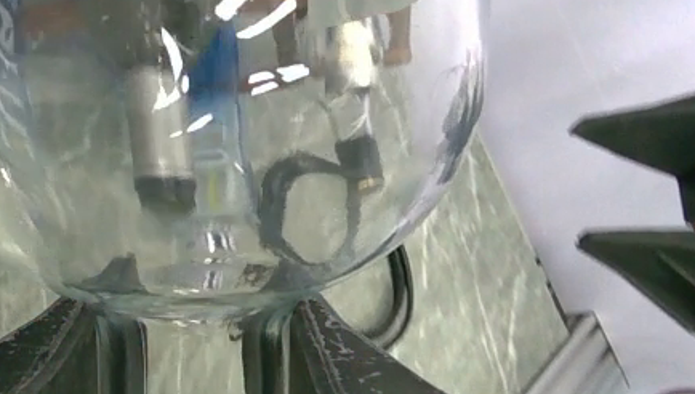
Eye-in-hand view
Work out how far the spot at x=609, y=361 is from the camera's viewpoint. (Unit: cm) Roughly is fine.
The camera is 82 cm from the spot at x=609, y=361.
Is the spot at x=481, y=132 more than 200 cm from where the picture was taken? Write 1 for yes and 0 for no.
0
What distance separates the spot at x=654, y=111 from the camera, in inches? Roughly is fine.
I'd say 17 in.
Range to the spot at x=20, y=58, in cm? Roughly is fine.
It's 9 cm away.
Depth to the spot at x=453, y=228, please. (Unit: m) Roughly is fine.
Approximately 0.68 m.
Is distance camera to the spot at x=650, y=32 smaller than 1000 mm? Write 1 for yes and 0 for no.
1
